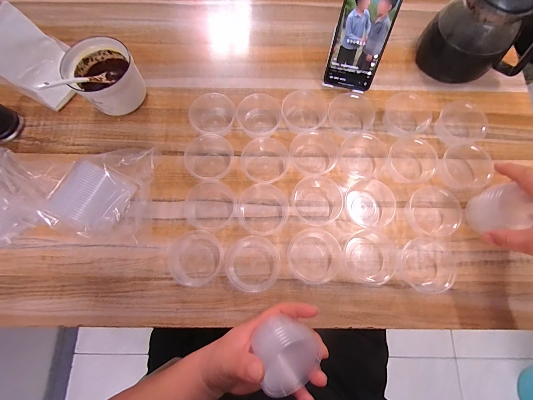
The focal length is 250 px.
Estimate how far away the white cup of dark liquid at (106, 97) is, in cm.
37.5
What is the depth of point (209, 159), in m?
0.349
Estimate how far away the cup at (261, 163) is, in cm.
36.3
